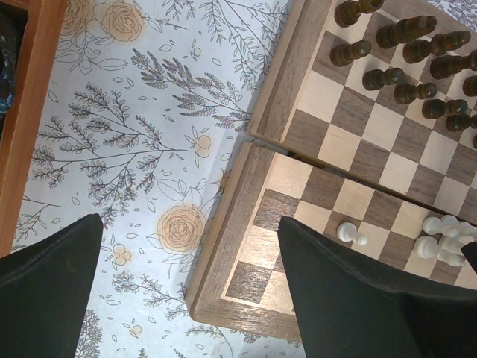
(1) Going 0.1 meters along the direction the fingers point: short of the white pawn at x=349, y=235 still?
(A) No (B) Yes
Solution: (A) No
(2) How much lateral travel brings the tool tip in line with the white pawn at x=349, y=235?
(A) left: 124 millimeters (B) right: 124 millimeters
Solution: (B) right: 124 millimeters
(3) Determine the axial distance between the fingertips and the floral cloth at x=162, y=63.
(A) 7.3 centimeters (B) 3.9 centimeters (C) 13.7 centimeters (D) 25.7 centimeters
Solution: (C) 13.7 centimeters
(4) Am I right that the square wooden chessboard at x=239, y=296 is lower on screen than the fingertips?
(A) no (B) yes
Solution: (B) yes
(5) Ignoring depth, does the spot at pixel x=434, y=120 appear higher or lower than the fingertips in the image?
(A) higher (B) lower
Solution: (A) higher
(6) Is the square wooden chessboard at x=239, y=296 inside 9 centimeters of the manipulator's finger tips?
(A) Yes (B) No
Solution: (B) No
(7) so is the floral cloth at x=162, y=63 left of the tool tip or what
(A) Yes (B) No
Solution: (A) Yes
